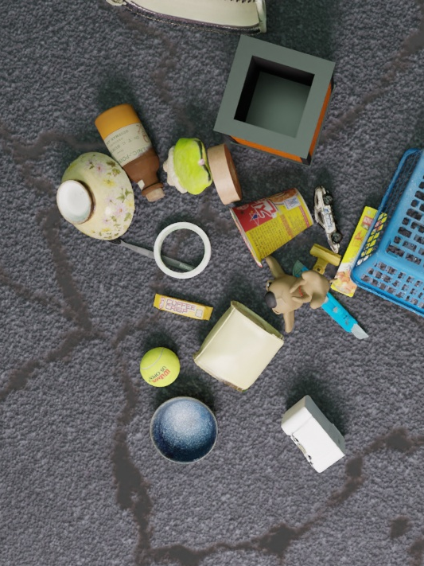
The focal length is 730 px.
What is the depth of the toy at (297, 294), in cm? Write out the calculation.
Edge pixels: (270, 255), (290, 333)
Real size parallel to the image plane: about 12.9 cm
Size in pixels = sqrt((290 - 270)^2 + (333 - 255)^2) = 81 px
Depth = focal length * real size / size in pixels = 730 * 12.9 / 81 = 116.3 cm
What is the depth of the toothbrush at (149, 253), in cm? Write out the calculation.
Edge pixels: (110, 240), (190, 270)
Real size parallel to the image plane: about 14.5 cm
Size in pixels = sqrt((190 - 110)^2 + (270 - 240)^2) = 85 px
Depth = focal length * real size / size in pixels = 730 * 14.5 / 85 = 124.5 cm
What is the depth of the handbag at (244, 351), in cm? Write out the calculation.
Edge pixels: (260, 316), (215, 378)
Real size parallel to the image plane: about 12.7 cm
Size in pixels = sqrt((260 - 215)^2 + (378 - 316)^2) = 77 px
Depth = focal length * real size / size in pixels = 730 * 12.7 / 77 = 120.4 cm
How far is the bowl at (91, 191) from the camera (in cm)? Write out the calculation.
Edge pixels: (95, 151), (95, 238)
Real size parallel to the image plane: about 14.0 cm
Size in pixels = 238 - 151 = 87 px
Depth = focal length * real size / size in pixels = 730 * 14.0 / 87 = 117.5 cm
